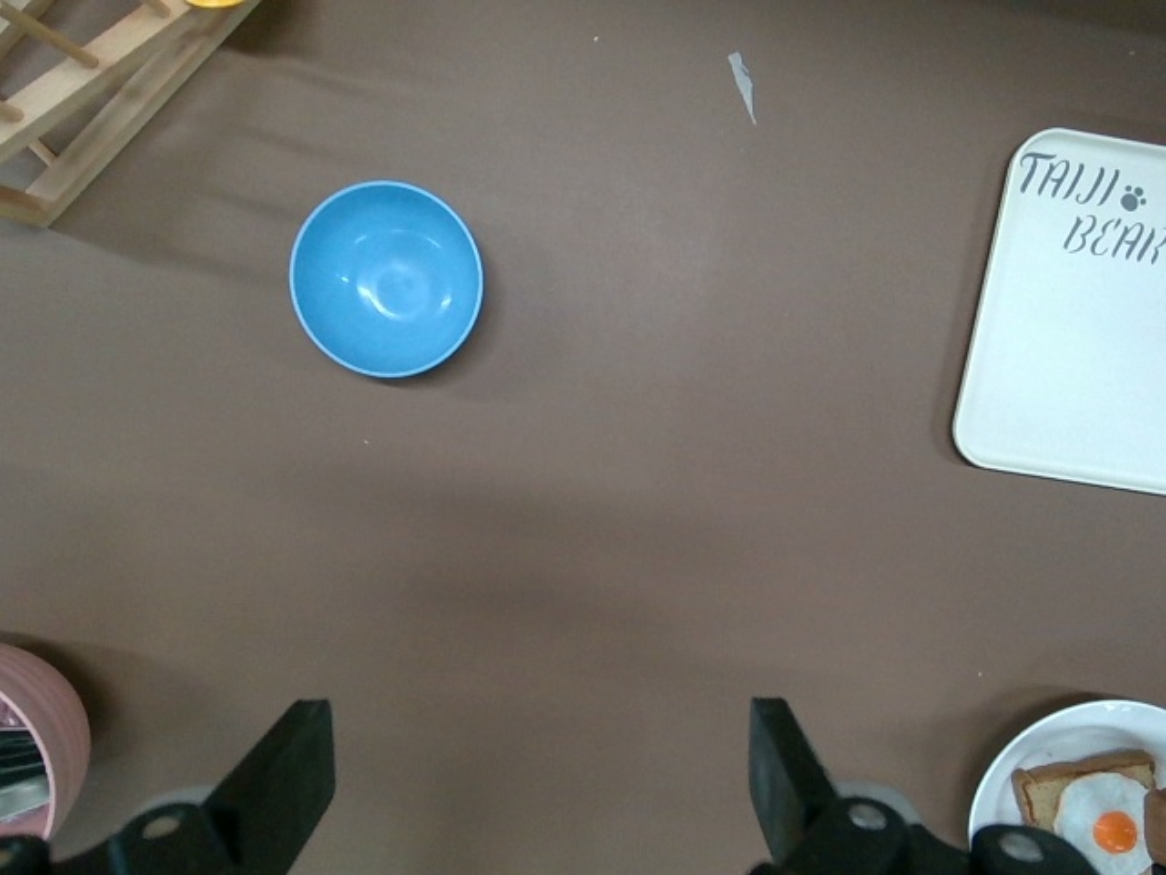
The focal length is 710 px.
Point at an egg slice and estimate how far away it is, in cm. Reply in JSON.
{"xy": [1101, 812], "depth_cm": 57.8}
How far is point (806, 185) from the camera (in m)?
0.54
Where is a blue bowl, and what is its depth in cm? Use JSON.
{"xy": [388, 279], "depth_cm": 52.8}
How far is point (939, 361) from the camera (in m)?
0.56
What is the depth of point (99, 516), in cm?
55.9
